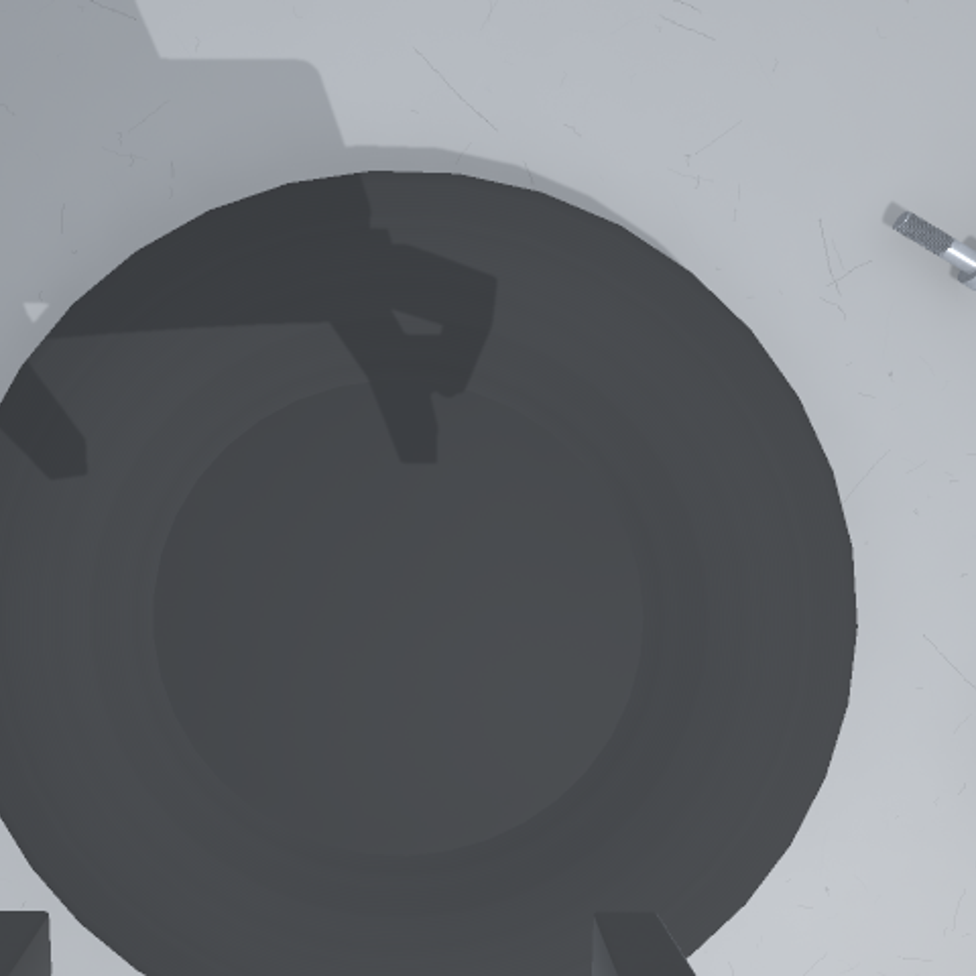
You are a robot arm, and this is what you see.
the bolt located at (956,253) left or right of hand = Right.
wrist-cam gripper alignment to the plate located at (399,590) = 0.014 meters right; 0.024 meters up.
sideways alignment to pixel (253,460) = 0.031 meters left.
